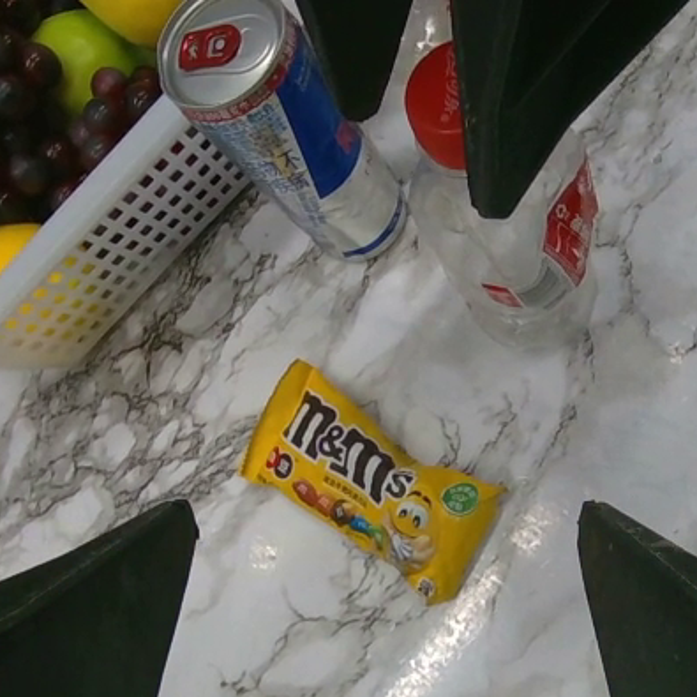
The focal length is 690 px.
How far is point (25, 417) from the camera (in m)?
0.41
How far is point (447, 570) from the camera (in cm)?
29.8
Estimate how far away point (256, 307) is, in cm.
37.4
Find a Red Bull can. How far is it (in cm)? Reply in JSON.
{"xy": [240, 71], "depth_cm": 23.5}
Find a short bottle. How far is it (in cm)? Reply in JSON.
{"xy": [519, 269], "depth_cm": 22.9}
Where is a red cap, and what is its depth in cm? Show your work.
Location: (433, 106)
Edge pixels: (427, 53), (439, 162)
Span in pixels = √((439 − 427)² + (162 − 53)²) = 110 px
True span ≈ 2.7 cm
Depth = focal length × true span ÷ span in pixels = 690 × 2.7 ÷ 110 = 16.9 cm
